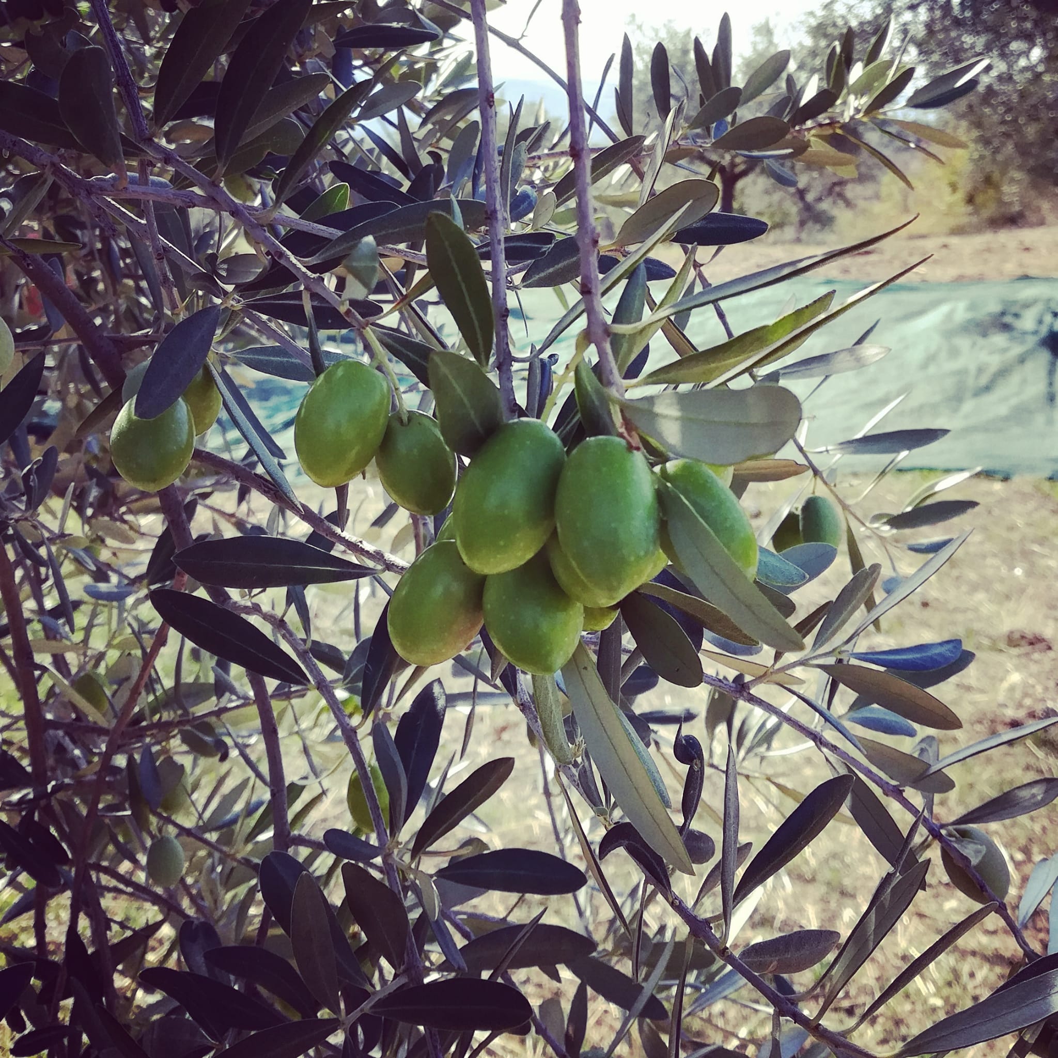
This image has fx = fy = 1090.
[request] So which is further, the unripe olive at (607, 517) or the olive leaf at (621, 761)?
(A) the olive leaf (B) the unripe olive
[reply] (A)
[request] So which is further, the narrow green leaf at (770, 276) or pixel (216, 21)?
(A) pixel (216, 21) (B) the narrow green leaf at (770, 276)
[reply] (A)
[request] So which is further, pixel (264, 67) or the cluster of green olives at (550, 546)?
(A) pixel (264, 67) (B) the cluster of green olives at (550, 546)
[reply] (A)
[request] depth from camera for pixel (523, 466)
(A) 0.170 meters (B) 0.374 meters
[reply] (A)
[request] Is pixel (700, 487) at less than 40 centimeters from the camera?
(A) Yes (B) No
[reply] (A)
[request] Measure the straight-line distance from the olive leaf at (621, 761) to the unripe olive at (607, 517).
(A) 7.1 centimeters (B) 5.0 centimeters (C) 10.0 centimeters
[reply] (B)
